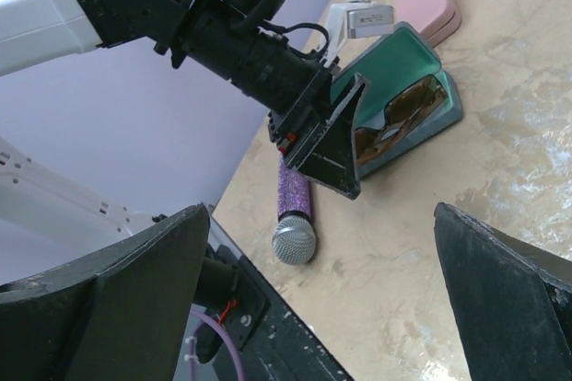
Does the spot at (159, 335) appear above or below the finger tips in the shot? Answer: below
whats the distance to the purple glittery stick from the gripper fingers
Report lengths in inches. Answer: 13.3
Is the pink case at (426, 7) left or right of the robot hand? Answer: right
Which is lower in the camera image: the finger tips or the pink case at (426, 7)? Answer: the finger tips
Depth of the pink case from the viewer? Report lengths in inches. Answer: 18.5
